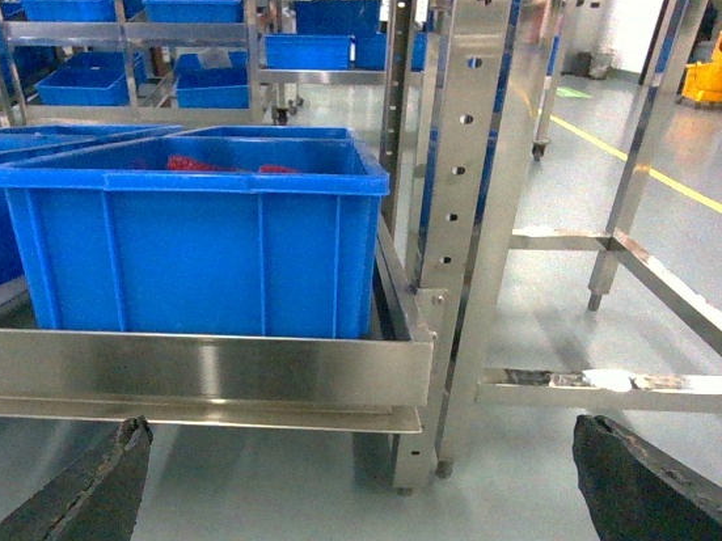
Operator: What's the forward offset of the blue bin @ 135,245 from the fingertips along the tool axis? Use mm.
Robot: 364 mm
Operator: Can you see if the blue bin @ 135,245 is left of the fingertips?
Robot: yes
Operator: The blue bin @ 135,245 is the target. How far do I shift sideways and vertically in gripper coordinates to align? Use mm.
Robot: 172 mm left, then 107 mm down
